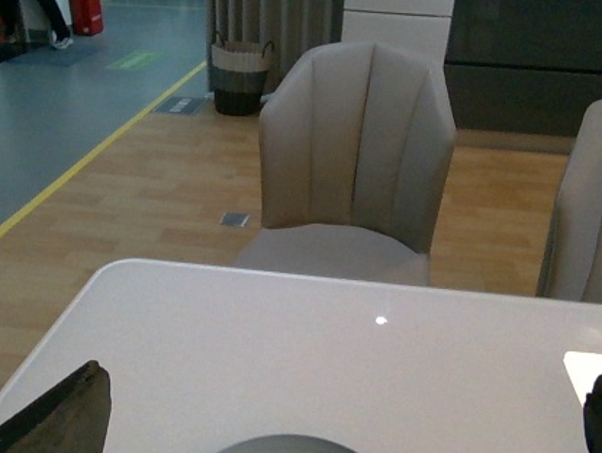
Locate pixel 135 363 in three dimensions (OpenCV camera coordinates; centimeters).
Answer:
(-18.5, 15.3, 63.4)

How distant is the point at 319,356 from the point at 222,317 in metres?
0.141

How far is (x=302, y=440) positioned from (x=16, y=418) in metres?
0.454

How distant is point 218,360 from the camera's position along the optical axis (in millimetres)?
643

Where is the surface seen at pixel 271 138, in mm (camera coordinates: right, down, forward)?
(-61, -181, 1218)

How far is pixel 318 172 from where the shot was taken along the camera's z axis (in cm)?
127.1

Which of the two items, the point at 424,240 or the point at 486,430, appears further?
the point at 424,240

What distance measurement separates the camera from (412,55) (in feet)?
3.807

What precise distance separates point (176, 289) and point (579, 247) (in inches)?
30.38

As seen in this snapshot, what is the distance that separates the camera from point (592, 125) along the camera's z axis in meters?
1.070

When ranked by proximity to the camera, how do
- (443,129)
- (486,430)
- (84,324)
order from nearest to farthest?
(486,430)
(84,324)
(443,129)

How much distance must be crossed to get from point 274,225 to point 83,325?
672 millimetres

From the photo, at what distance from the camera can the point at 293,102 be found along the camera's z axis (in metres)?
1.197

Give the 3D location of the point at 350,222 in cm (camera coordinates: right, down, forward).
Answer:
(11.1, -0.7, 132.1)

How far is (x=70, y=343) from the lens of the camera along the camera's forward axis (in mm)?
663

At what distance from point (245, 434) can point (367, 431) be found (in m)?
0.117

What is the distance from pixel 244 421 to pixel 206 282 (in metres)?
0.272

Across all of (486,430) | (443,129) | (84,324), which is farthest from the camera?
(443,129)

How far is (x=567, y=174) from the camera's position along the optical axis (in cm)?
108.7

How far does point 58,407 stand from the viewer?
0.267ft

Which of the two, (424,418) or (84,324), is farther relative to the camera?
(84,324)

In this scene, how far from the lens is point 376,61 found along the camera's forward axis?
118.3cm
